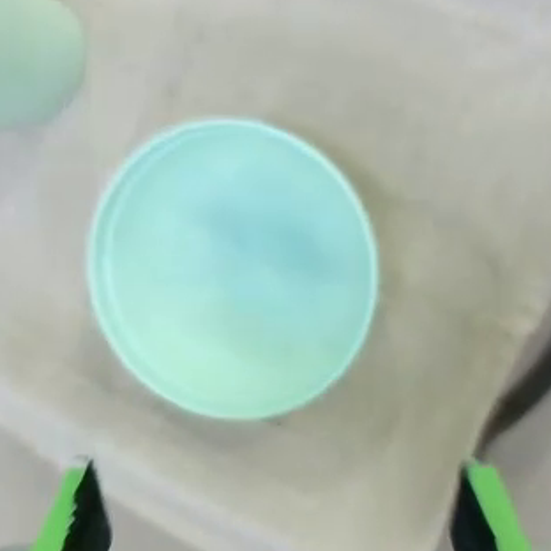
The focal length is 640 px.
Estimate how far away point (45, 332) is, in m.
0.316
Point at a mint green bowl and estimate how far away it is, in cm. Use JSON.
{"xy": [233, 248], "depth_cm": 26.8}
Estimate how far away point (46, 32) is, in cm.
25.7
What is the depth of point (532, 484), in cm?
27.1
